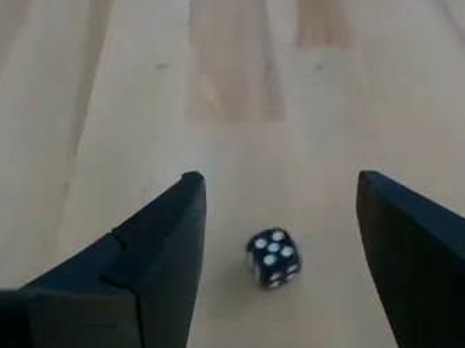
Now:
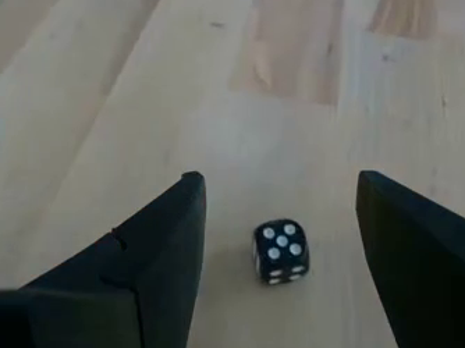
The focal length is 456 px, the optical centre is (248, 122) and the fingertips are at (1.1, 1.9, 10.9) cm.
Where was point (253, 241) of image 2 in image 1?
[247, 253]
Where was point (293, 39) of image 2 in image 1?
[233, 67]
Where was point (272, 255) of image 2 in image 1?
[267, 261]
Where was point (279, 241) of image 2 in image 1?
[271, 248]
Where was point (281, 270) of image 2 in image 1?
[279, 273]
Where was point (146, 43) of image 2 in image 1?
[100, 95]
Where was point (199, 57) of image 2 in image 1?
[153, 99]
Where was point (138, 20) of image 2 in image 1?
[86, 75]
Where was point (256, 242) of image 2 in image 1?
[252, 253]
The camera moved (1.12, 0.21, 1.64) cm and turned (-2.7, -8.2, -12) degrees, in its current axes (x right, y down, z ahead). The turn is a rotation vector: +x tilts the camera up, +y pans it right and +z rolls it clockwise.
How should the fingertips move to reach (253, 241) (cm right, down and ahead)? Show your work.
Match in image 1: (247, 253)
Lens distortion: small
Without the rotation = (247, 253) rotated by (2.7, 8.2, 12) degrees = (287, 235)
Disparity in x = 287 - 253 = 34 px
Pixels from centre = 287 - 248 = 39 px
Depth = (focal length * move right - pixels from centre * move ahead) / disparity = (456 * 1.12 - 39 * 1.64) / 34 = (510.72 - 63.96) / 34 = 446.76 / 34 = 13.1 cm
Right of the camera = (x - centre x) * depth / focal length = (253 - 248) * 13.1 / 456 = 0.1 cm
Down from the camera = (y - centre y) * depth / focal length = (241 - 122) * 13.1 / 456 = 3.4 cm
From the fingertips = (right, down, depth) - fingertips = (0.1, 3.4, 13.1) - (1.1, 1.9, 10.9) = (-1.0, 1.5, 2.2) cm
Would the fingertips close on that exact spot? no
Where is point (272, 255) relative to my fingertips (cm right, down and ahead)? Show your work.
Match in image 1: (267, 261)
Lens distortion: small
Without the rotation = (267, 261) rotated by (2.7, 8.2, 12) degrees = (305, 247)
Disparity in x = 305 - 272 = 33 px
Pixels from centre = 305 - 248 = 57 px
Depth = (focal length * move right - pixels from centre * move ahead) / disparity = (456 * 1.12 - 57 * 1.64) / 33 = (510.72 - 93.48) / 33 = 417.24 / 33 = 12.6 cm
Right of the camera = (x - centre x) * depth / focal length = (272 - 248) * 12.6 / 456 = 0.7 cm
Down from the camera = (y - centre y) * depth / focal length = (255 - 122) * 12.6 / 456 = 3.7 cm
From the fingertips = (right, down, depth) - fingertips = (0.7, 3.7, 12.6) - (1.1, 1.9, 10.9) = (-0.4, 1.8, 1.7) cm
Would the fingertips close on that exact spot? no
